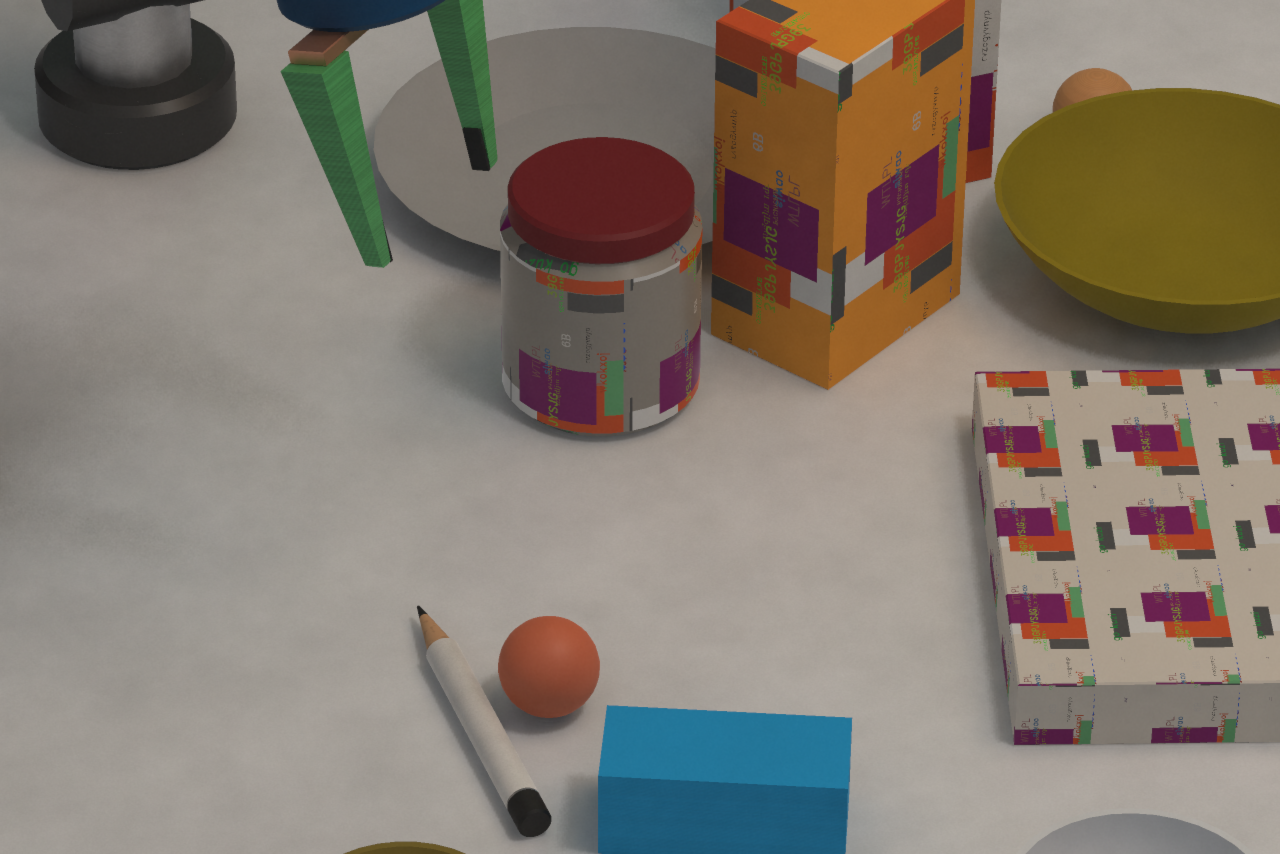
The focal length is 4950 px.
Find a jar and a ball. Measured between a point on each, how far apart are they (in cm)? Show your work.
Jar: at (601, 286), depth ≈ 207.8 cm
Ball: at (549, 666), depth ≈ 195.1 cm
Gap in the image plane ≈ 15.5 cm
Depth gap = 207.8 - 195.1 = 12.7 cm
Distance = √(gap in the image plane² + depth gap²) = √(15.5² + 12.7²) = 20.0 cm
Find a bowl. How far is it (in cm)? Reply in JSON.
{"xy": [1153, 206], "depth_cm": 226.8}
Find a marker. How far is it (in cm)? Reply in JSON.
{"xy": [484, 730], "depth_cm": 195.0}
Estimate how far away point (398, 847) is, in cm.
188.7
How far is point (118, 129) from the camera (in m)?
2.282
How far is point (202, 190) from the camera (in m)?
2.286
